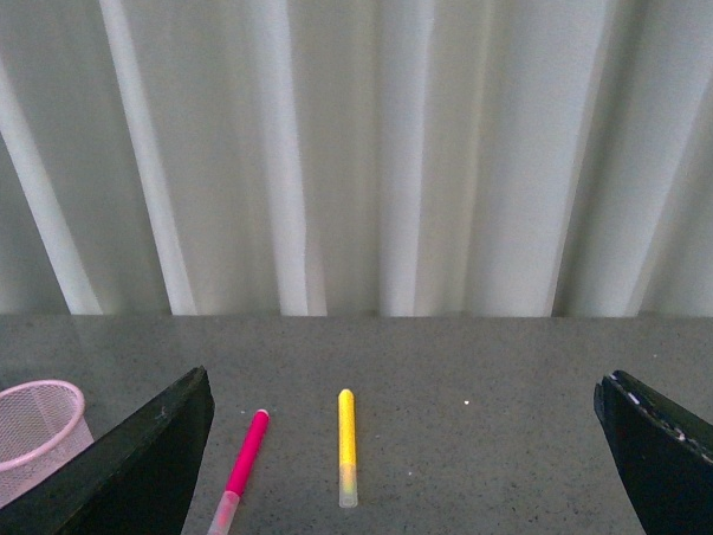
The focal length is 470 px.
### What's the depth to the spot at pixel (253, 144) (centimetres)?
Approximately 57.8 cm.

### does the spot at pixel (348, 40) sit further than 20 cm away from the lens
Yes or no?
Yes.

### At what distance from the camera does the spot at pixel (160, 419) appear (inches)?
Approximately 3.2 in.

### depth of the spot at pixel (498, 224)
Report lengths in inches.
Approximately 24.0 in.

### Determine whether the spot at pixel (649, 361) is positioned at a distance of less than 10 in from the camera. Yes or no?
No.

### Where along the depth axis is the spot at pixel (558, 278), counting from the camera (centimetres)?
Approximately 67.9 cm.

